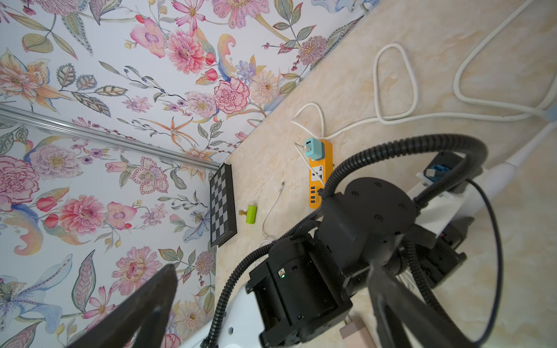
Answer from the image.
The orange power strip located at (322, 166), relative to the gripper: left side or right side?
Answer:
Right
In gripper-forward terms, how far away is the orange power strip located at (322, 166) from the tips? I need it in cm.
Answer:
35.3 centimetres
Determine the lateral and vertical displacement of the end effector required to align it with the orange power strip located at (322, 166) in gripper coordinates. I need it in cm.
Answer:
Right by 11.5 centimetres, down by 11.6 centimetres
